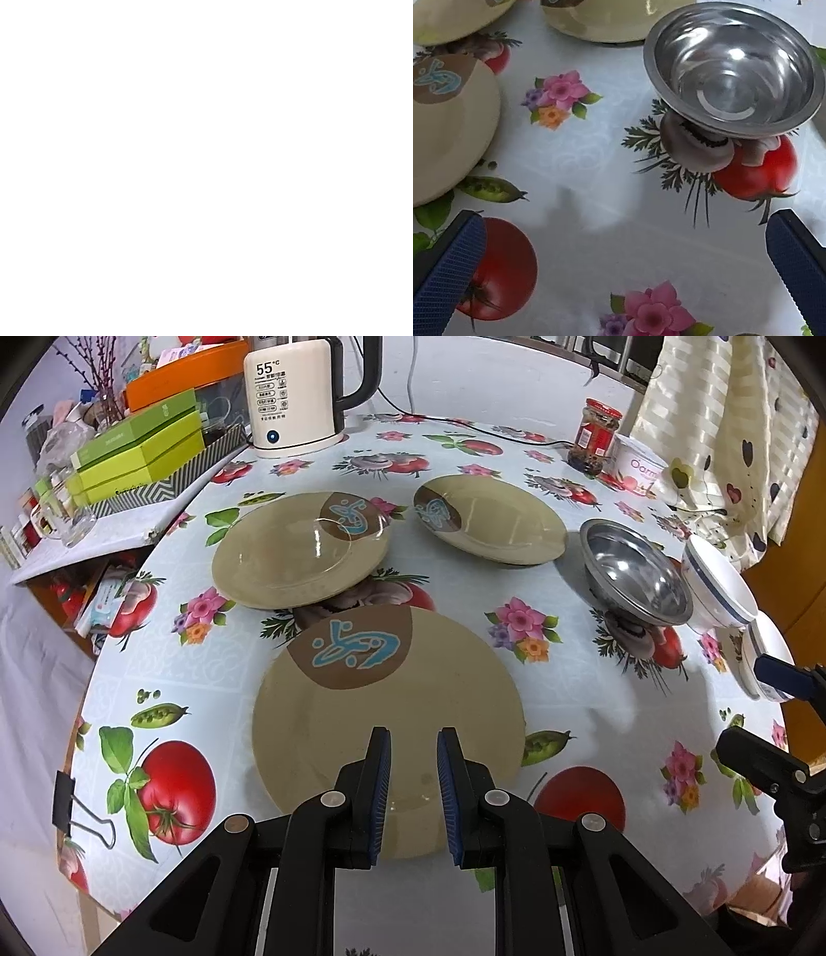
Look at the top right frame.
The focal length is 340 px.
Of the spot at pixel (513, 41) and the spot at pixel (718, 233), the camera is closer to the spot at pixel (718, 233).
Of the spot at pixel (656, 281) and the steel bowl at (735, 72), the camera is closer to the spot at pixel (656, 281).
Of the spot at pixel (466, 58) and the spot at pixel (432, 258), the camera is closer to the spot at pixel (432, 258).
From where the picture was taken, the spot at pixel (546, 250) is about 197 mm away.
